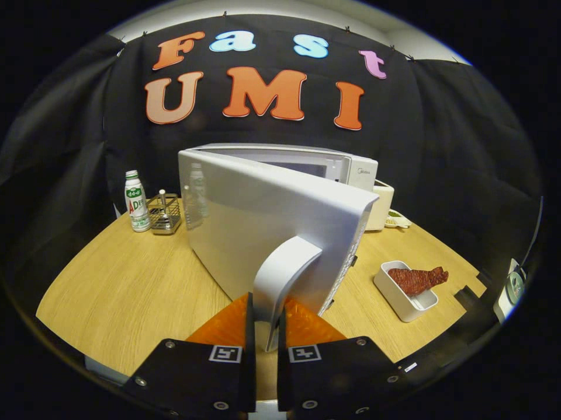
Query: The microwave door at x=258, y=222 is how far from the camera?
Result: 150mm
Query: Could you figure out which of the point at x=121, y=132 and the point at x=274, y=159 is farther away?
Result: the point at x=121, y=132
Query: So how far away from us is the point at x=184, y=249 in this picture?
Result: 392mm
Query: How far from the point at x=184, y=249 is the microwave door at x=258, y=222?
Result: 328mm
Query: For my depth test, please say which of the point at x=376, y=124 and the point at x=409, y=312 is the farther object.
Result: the point at x=376, y=124
Query: How far does the point at x=153, y=315 lie from the point of view of this shot?
Result: 200mm
Query: Looking at this photo, what's the depth of the point at x=354, y=89?
Result: 701mm
